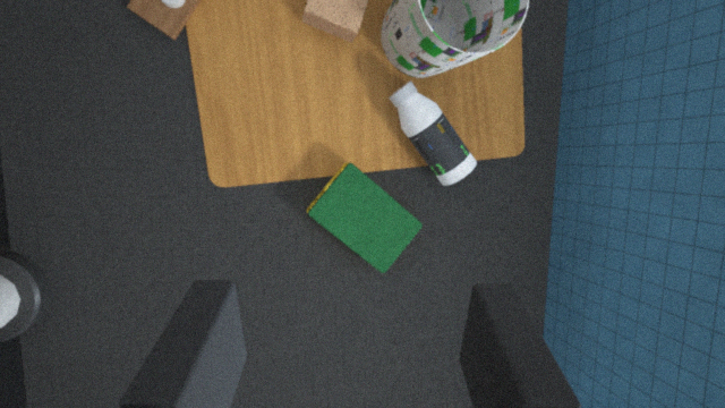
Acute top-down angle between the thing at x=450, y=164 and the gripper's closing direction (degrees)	50
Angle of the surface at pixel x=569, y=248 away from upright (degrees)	0
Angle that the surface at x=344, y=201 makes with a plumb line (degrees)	90
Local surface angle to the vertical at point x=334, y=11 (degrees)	90
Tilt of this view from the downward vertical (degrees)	14
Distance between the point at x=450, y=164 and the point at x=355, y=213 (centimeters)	12.0
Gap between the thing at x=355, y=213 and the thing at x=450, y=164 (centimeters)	5.2
